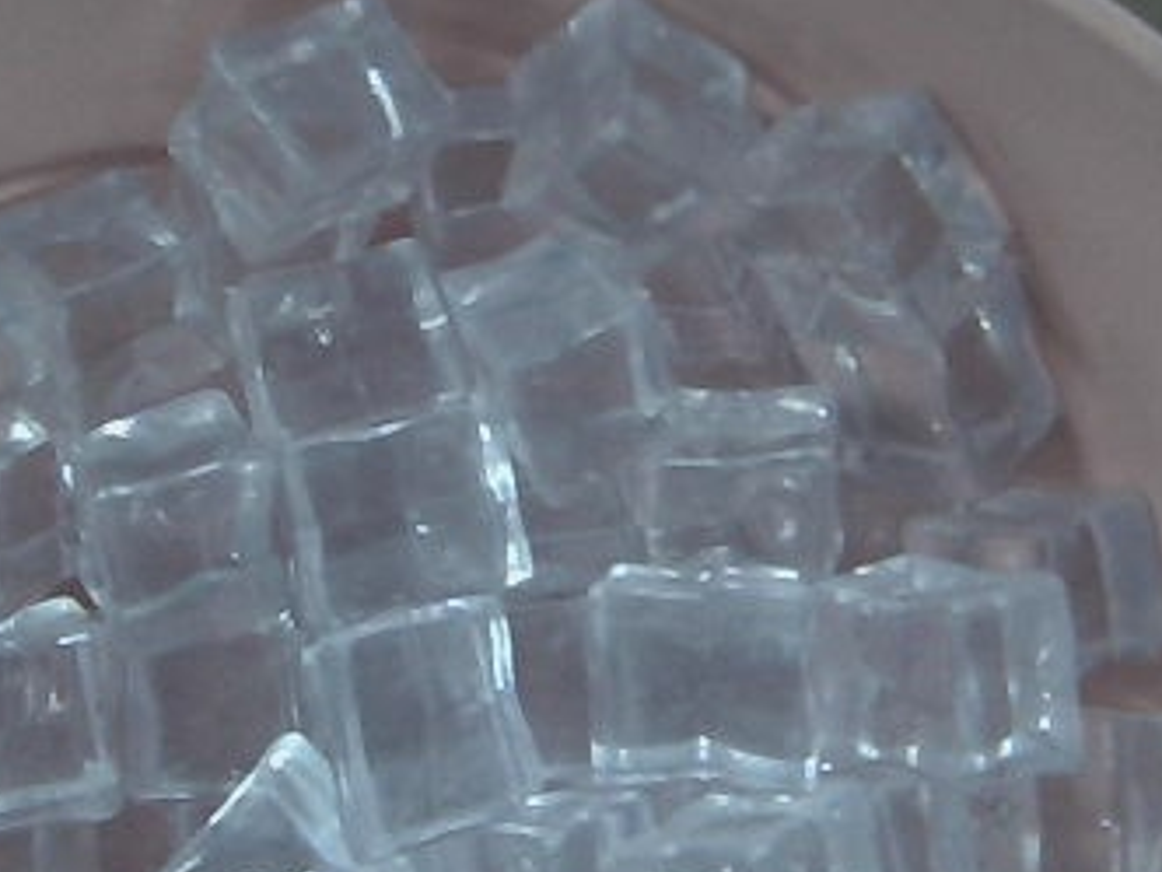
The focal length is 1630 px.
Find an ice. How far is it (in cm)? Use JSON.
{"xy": [404, 695], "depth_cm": 18.5}
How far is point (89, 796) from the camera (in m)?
0.190
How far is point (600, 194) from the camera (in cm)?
18.8
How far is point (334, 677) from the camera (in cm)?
18.8
